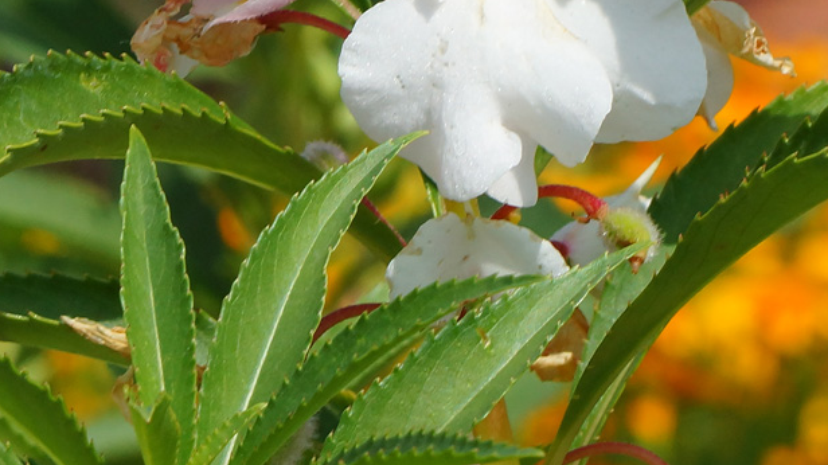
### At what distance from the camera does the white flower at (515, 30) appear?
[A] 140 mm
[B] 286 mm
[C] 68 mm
B

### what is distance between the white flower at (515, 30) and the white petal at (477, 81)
7 mm

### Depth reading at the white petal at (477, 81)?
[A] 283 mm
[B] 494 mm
A

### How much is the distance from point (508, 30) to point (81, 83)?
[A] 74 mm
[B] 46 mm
B

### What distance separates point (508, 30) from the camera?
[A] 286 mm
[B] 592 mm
A

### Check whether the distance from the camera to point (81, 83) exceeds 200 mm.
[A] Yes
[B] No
A

